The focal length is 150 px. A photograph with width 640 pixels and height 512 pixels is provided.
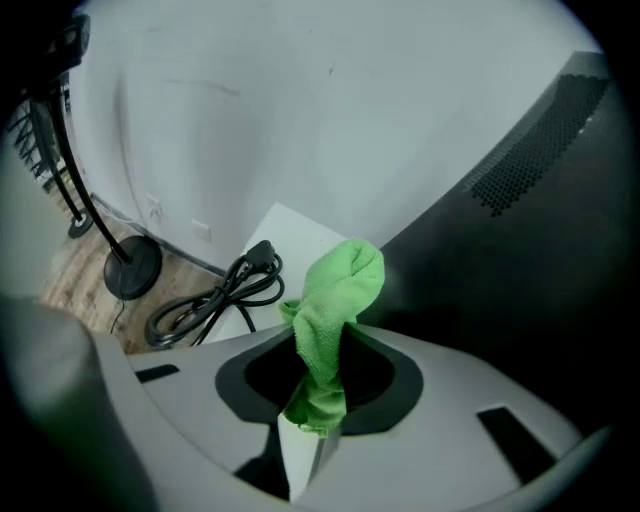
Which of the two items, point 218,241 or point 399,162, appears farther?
point 218,241

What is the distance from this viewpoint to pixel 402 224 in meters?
0.400

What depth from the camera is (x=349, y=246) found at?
0.108 m

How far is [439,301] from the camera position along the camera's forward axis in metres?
0.097

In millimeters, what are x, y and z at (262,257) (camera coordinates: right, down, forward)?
(-71, 6, 170)

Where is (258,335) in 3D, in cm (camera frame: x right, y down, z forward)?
(-3.8, 5.0, 8.0)

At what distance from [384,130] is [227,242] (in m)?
0.646

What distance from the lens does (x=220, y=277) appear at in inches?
32.46

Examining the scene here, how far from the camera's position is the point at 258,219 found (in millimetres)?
454

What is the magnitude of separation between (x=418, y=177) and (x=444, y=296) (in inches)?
12.67

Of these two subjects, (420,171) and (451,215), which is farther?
(420,171)

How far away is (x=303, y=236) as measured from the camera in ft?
0.904

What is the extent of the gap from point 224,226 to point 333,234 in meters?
0.430

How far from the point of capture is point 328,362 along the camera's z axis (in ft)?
0.306

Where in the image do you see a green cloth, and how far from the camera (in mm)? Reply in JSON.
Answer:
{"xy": [335, 295], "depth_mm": 98}

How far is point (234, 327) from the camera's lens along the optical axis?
0.475ft

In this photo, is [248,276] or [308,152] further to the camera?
[308,152]

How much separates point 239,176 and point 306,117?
0.231 m
